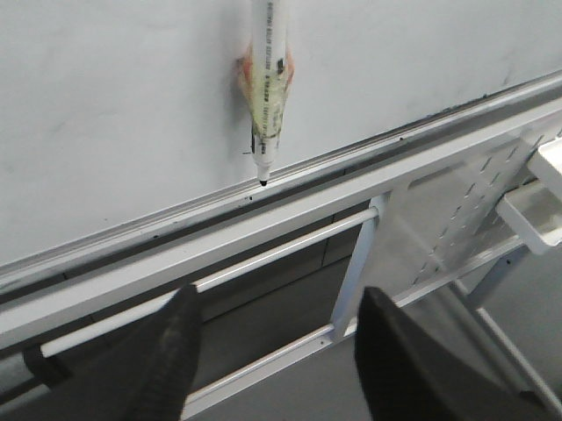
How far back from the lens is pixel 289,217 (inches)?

12.8 inches.

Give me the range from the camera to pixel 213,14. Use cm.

18.3 centimetres.

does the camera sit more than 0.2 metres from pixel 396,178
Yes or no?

Yes.

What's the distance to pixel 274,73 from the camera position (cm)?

18.9 centimetres.

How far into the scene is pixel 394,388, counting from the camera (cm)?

8.8 centimetres.

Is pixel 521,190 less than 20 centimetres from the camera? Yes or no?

No.

